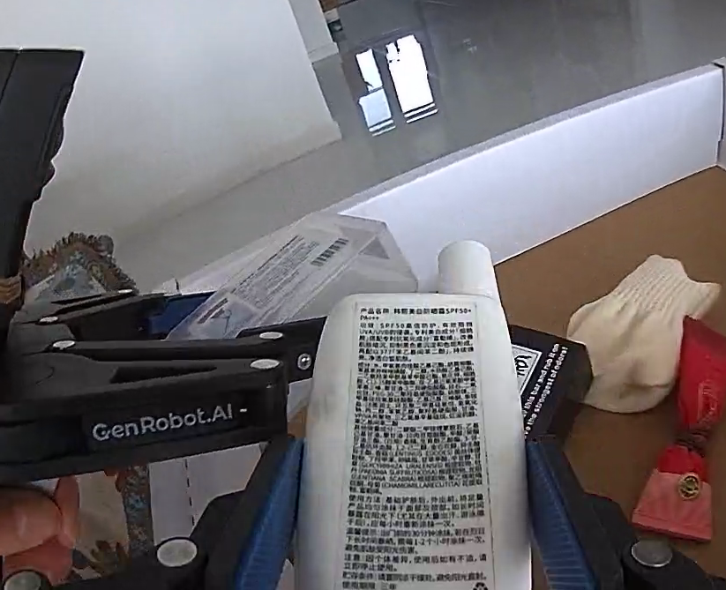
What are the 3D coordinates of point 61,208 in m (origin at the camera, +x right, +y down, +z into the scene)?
(-1.167, -0.334, 1.841)

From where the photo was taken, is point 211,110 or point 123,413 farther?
point 211,110

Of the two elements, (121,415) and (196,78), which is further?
(196,78)

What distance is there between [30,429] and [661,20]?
2995 mm

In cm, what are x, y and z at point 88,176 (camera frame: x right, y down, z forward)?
(-103.7, -44.4, 182.2)

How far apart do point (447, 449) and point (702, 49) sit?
2.495m

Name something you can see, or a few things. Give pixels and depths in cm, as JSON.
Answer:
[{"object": "white bottle", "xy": [415, 463], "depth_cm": 10.8}]

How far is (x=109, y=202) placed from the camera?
190.0 centimetres

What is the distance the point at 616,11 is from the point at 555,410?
3034 mm

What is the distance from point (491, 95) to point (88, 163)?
5.082 ft

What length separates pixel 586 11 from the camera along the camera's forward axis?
2565 mm

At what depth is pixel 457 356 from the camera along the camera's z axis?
4.83 inches

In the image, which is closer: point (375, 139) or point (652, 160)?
point (652, 160)

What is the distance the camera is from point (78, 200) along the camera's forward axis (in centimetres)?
185.4

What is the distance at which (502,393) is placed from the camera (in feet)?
0.381

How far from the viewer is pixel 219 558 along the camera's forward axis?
73 millimetres

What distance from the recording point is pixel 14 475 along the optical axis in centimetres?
9.5

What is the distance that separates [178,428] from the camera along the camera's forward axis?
4.19 inches
